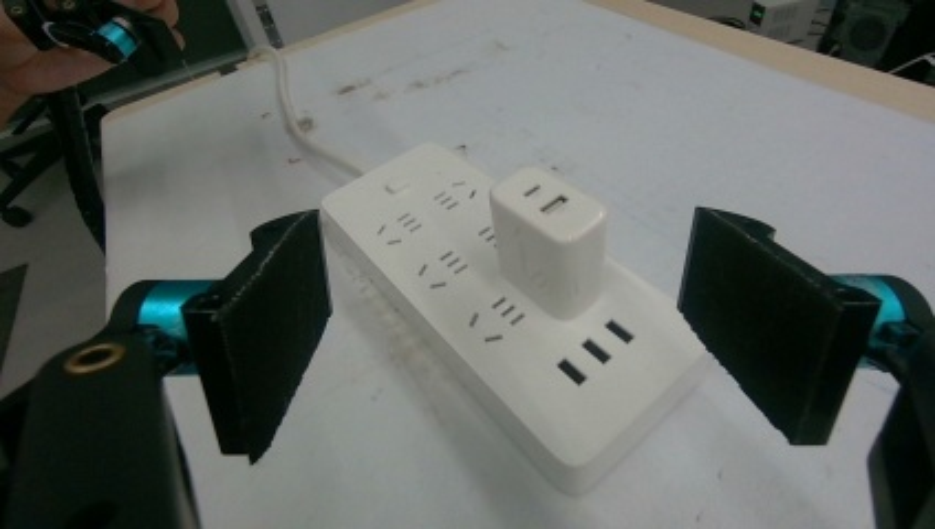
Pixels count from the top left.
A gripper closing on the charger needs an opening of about 4.7 centimeters.
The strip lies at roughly 21.7 centimeters from the camera.
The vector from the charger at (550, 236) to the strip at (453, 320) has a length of 6.4 centimeters.
